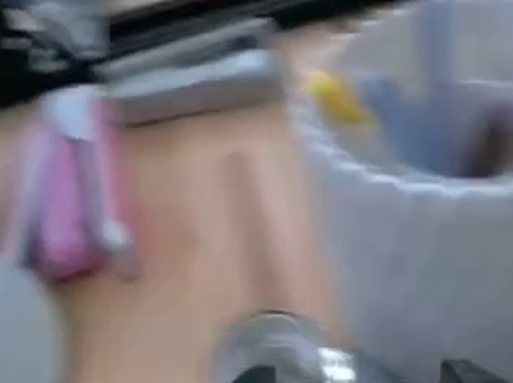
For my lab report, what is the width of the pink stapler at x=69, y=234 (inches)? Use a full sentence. The pink stapler at x=69, y=234 is approximately 2.4 inches in width.
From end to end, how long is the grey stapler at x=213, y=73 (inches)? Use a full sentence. In the real world, the longest dimension of the grey stapler at x=213, y=73 is about 4.5 inches.
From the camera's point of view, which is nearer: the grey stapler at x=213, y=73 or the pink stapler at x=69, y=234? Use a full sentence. The nearer to the camera, of the grey stapler at x=213, y=73 and the pink stapler at x=69, y=234, is the pink stapler.
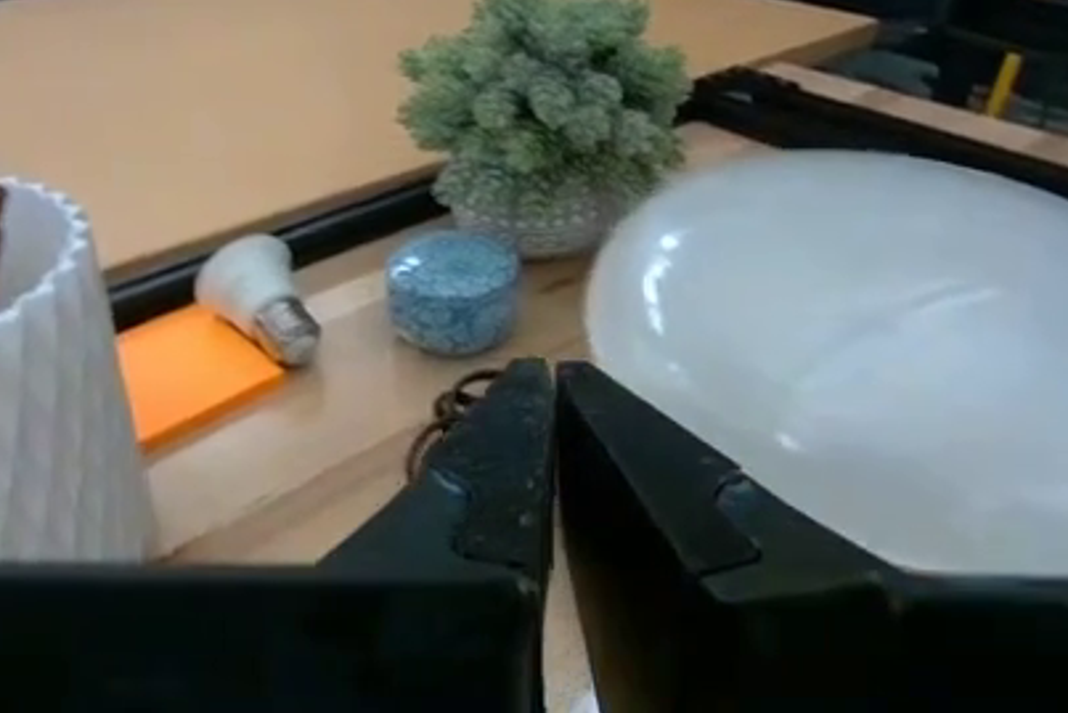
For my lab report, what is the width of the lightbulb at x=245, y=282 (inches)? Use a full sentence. The lightbulb at x=245, y=282 is approximately 1.4 inches in width.
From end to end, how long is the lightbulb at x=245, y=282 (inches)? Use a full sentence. In the real world, the longest dimension of the lightbulb at x=245, y=282 is about 2.4 inches.
